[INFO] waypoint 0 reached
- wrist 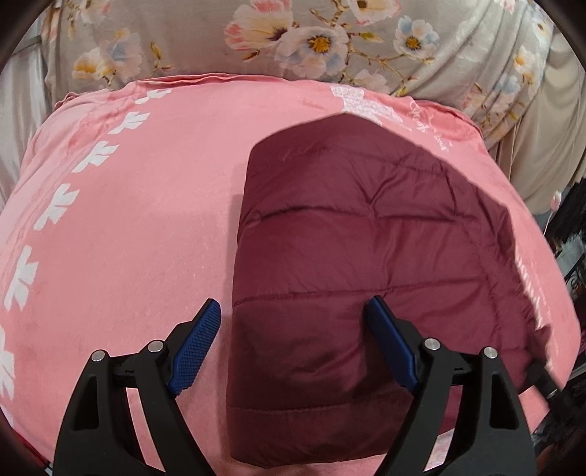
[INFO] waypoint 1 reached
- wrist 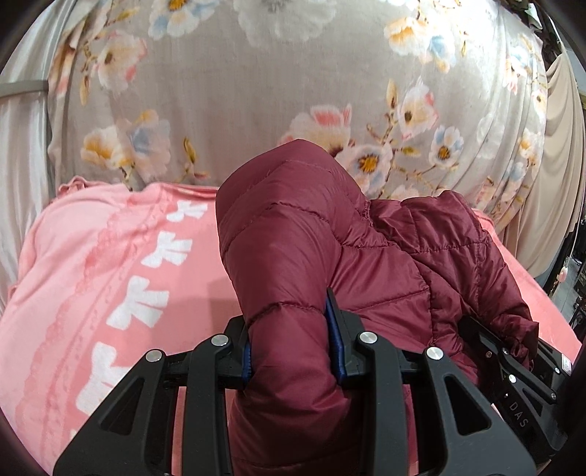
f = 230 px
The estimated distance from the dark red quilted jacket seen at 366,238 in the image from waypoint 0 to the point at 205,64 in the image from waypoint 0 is sixty-eight centimetres.
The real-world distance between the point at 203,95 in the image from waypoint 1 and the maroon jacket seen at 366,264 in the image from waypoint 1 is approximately forty-eight centimetres.
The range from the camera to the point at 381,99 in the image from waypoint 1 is forty-five centimetres.
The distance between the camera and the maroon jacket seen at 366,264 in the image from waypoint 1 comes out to sixteen centimetres.
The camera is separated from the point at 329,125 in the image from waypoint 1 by forty-eight centimetres.
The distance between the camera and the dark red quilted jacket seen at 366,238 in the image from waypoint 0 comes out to fourteen centimetres.
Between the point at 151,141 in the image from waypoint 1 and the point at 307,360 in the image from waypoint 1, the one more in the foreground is the point at 307,360 in the image from waypoint 1.
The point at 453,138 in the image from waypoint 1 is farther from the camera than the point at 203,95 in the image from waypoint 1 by sixteen centimetres.
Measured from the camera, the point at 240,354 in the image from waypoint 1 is seven centimetres away.
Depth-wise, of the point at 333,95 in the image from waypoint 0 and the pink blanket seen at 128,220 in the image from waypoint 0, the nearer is the pink blanket seen at 128,220 in the image from waypoint 0.
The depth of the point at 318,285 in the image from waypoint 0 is twelve centimetres.
